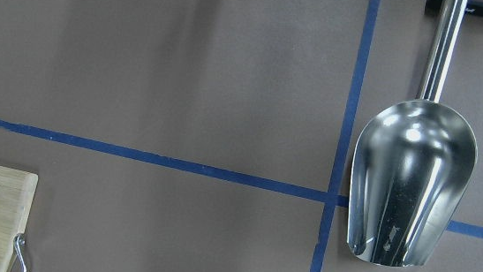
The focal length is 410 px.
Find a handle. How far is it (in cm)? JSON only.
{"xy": [453, 7], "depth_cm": 35.5}
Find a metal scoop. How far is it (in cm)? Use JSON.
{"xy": [414, 160], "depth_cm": 34.8}
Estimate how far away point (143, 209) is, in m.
0.405
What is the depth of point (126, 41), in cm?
42.6
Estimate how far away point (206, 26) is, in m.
0.418
